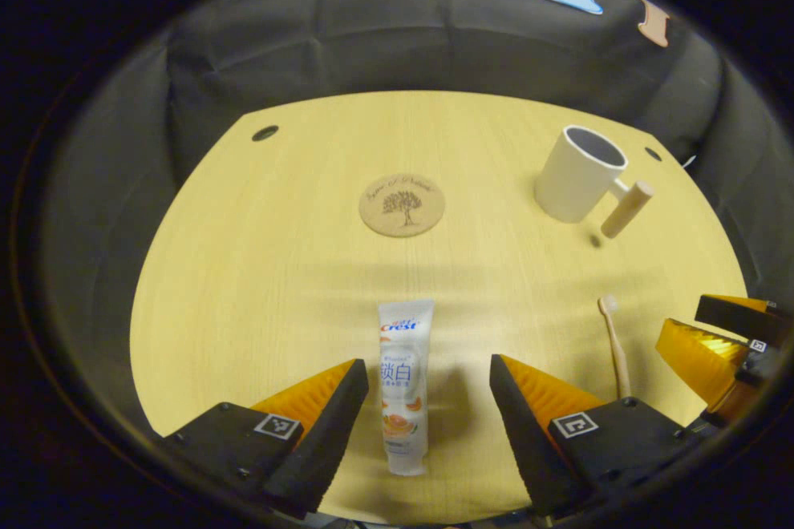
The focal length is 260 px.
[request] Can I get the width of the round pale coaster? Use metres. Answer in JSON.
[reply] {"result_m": 0.101}
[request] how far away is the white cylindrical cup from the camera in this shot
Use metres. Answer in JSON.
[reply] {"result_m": 0.219}
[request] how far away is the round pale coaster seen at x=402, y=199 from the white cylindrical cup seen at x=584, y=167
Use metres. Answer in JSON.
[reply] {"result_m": 0.213}
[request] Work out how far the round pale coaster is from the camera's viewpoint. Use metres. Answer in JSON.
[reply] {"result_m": 0.303}
